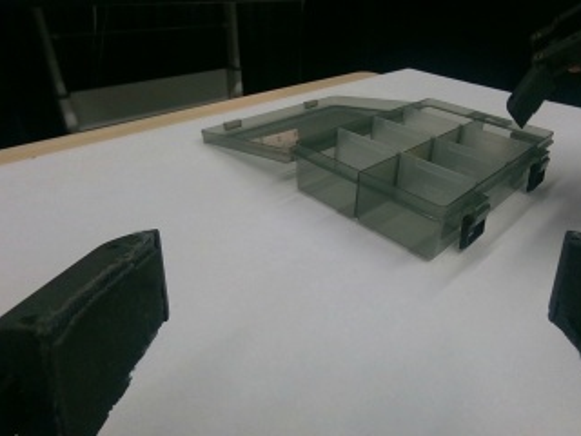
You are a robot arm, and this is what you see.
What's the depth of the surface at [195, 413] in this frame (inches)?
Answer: 6.7 inches
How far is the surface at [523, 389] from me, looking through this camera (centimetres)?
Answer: 17.2 centimetres
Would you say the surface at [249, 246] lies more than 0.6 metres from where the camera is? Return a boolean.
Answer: false
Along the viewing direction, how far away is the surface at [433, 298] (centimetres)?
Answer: 22.1 centimetres
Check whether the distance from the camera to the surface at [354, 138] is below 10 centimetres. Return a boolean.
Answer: false
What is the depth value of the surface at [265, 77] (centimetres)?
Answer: 174.0 centimetres
